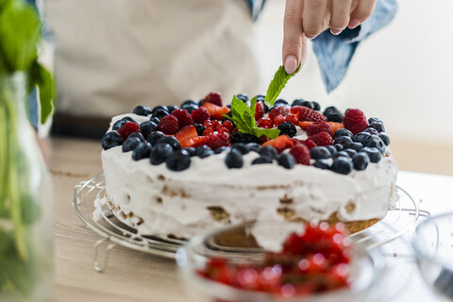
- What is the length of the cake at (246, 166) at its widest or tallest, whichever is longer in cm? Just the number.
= 23.8
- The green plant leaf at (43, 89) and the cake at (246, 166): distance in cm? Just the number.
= 17.1
